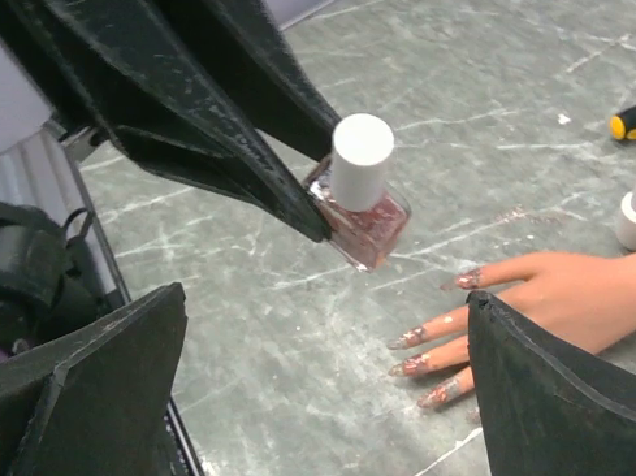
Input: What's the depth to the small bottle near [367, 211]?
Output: Approx. 178 mm.
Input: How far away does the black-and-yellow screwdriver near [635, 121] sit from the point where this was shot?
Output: Approx. 486 mm.
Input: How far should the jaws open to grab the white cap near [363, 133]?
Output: Approx. 15 mm.
